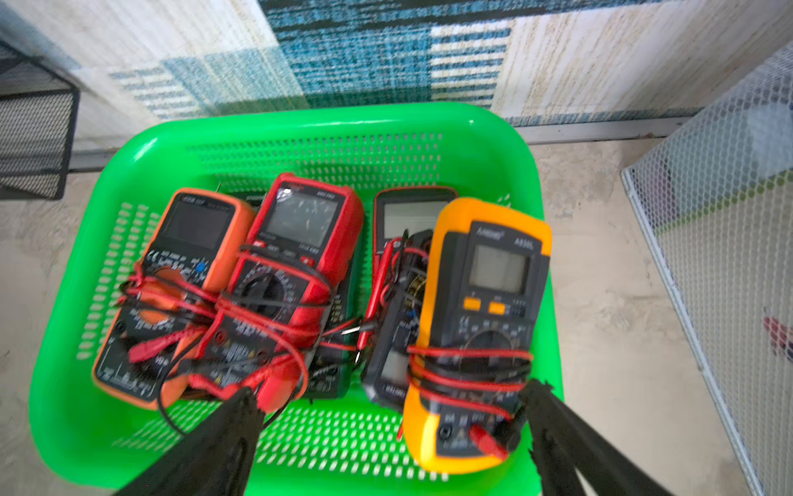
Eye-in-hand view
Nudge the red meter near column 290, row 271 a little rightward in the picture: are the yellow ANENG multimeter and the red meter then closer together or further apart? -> Closer together.
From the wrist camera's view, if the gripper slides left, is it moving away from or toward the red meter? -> Toward.
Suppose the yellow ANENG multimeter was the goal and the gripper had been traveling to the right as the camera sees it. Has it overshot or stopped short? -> Stopped short.
